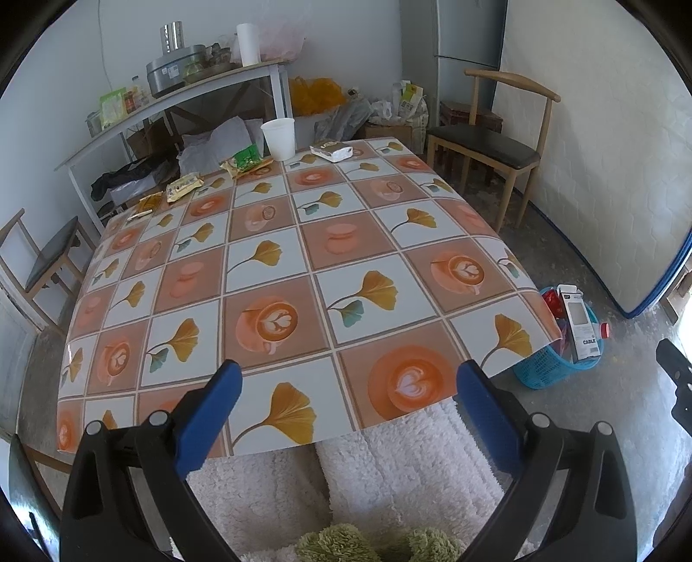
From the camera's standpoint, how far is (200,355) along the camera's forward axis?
0.699ft

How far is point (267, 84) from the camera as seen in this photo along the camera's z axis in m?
1.174

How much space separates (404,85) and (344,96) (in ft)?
1.486

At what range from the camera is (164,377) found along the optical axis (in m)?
0.196

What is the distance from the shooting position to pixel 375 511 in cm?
16.2

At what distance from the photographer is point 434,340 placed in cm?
20.9

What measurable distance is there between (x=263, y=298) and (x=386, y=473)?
0.199 metres

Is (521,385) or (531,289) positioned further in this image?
(521,385)

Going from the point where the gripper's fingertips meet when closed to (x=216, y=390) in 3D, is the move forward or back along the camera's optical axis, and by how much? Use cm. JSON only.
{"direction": "back", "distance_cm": 4.5}

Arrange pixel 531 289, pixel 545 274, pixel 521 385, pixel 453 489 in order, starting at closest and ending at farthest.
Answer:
pixel 453 489 → pixel 531 289 → pixel 521 385 → pixel 545 274

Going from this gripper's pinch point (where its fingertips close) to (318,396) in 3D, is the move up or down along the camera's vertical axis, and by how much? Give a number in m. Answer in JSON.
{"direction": "down", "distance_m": 0.043}

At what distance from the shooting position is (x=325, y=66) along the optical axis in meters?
1.455

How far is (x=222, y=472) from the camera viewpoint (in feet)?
0.564

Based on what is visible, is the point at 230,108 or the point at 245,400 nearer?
the point at 245,400

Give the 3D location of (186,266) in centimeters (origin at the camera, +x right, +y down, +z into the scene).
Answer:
(-20.9, -3.3, 30.1)

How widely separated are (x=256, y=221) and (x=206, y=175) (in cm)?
30.4

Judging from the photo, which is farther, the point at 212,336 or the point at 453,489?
the point at 212,336

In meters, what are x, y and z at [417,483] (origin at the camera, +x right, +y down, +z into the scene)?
(0.058, 0.157, 0.170)

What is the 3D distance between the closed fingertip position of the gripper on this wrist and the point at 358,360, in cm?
7.6

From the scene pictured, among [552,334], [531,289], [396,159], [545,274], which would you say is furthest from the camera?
[545,274]

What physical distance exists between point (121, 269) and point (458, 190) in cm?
145.0

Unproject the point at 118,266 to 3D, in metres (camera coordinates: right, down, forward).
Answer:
(-0.382, -0.042, 0.323)

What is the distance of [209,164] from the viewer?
3.898 ft

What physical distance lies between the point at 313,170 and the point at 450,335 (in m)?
0.394

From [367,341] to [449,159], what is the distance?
140.6 cm

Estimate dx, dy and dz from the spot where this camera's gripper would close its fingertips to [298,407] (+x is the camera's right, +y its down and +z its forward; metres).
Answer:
(-0.035, 0.050, 0.050)

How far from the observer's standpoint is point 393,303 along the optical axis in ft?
0.785
